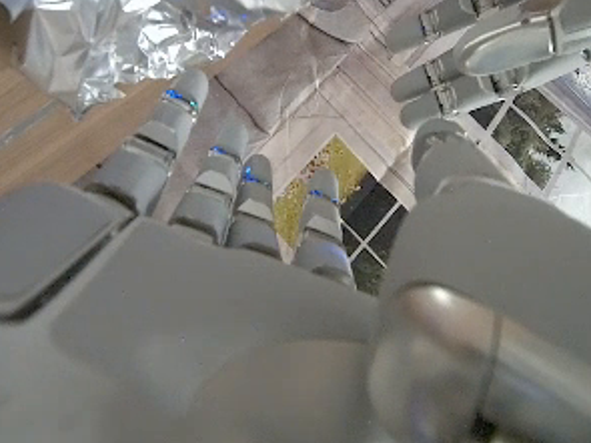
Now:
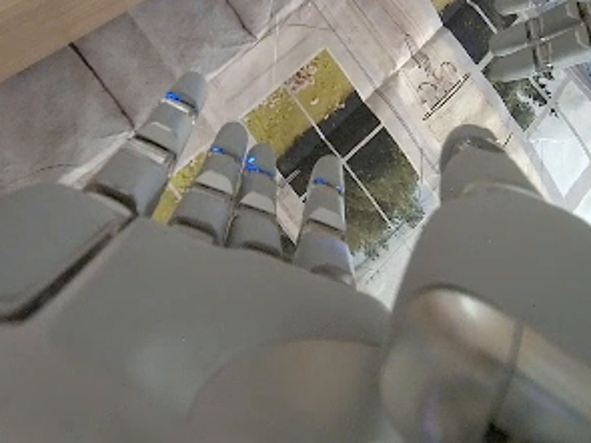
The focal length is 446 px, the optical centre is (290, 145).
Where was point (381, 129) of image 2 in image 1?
[398, 206]
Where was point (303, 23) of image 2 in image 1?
[312, 113]
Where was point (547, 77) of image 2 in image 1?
[558, 130]
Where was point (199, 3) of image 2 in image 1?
[213, 108]
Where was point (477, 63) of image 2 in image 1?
[486, 128]
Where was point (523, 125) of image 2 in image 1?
[541, 183]
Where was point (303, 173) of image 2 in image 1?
hidden
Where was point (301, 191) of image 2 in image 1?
hidden
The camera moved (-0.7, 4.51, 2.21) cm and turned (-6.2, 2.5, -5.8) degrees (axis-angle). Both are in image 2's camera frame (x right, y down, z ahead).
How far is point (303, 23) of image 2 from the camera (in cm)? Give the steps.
In image 1: (312, 113)
Lens distortion: small, but non-square pixels can throw off triangulation
Depth ≈ 60.5 cm
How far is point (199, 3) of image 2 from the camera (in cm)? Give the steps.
In image 1: (213, 108)
Lens distortion: small, but non-square pixels can throw off triangulation
Depth ≈ 56.9 cm
